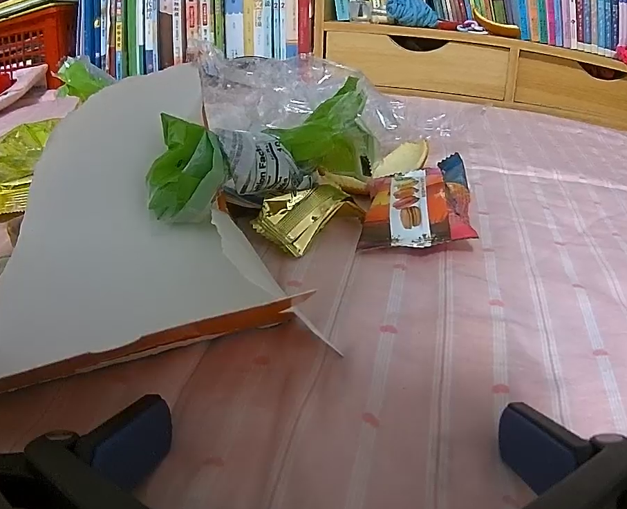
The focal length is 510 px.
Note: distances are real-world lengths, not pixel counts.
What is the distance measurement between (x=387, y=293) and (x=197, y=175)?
0.325 ft

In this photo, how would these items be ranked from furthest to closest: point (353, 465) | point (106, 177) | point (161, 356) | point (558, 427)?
point (106, 177)
point (161, 356)
point (353, 465)
point (558, 427)

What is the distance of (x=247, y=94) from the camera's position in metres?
0.331

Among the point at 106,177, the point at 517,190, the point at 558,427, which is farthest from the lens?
the point at 517,190

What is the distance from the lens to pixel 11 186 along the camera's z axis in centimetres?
26.7

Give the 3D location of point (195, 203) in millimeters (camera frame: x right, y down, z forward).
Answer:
(-54, -24, 233)

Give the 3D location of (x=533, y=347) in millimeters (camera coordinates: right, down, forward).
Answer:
(85, 35, 184)

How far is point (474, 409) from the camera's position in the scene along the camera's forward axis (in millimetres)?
157

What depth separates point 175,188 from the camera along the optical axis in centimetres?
22.9

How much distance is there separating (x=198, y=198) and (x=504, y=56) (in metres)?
0.514

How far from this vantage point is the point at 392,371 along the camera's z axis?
0.174m

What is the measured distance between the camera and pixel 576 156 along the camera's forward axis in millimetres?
414

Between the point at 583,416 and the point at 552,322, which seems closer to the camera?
the point at 583,416

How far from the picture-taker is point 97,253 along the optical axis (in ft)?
0.727

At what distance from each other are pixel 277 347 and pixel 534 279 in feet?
0.419

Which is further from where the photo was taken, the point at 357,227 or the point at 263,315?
the point at 357,227

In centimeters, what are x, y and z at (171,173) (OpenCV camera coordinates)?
(-6.5, -3.7, 22.9)

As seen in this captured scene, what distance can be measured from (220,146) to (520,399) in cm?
16.3

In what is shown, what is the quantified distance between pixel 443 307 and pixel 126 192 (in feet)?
0.521

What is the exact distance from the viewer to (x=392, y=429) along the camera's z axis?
150mm

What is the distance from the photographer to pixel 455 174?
27.8 cm

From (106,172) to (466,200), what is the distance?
0.603 ft

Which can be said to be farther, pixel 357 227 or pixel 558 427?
pixel 357 227
